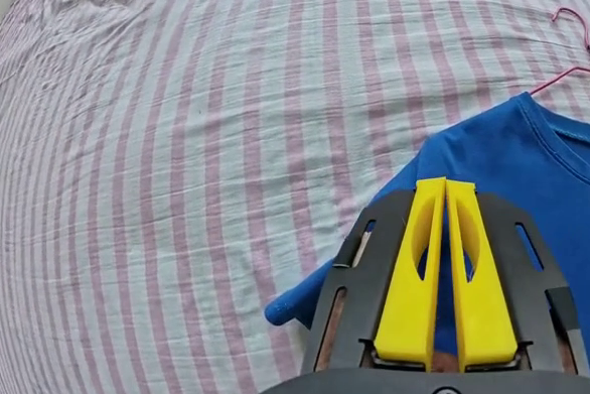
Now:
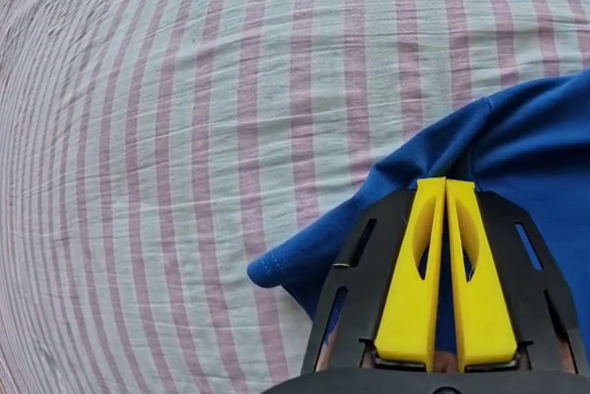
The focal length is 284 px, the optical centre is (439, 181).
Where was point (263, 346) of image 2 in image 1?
[277, 366]
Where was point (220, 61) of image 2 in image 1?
[226, 131]
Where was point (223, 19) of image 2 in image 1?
[224, 95]
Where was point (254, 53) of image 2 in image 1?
[255, 124]
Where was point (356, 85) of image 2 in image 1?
[339, 147]
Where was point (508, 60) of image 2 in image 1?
[455, 117]
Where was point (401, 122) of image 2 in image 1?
[375, 173]
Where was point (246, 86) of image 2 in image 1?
[250, 151]
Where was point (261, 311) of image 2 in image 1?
[273, 336]
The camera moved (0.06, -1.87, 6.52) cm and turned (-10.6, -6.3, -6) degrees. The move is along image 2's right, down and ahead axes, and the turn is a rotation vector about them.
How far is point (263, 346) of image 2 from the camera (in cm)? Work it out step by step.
Match in image 1: (277, 366)
Lens distortion: too large to triangulate
Estimated depth ≈ 17.9 cm
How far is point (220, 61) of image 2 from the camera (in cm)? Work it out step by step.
Match in image 1: (226, 131)
Lens distortion: too large to triangulate
Estimated depth ≈ 19.0 cm
